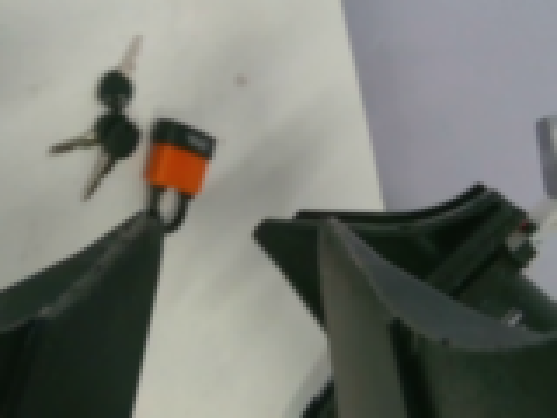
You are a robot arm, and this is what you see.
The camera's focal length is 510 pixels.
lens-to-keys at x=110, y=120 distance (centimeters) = 30
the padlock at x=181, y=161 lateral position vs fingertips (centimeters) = left by 4
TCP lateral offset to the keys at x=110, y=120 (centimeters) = left by 8
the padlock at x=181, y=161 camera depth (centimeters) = 32
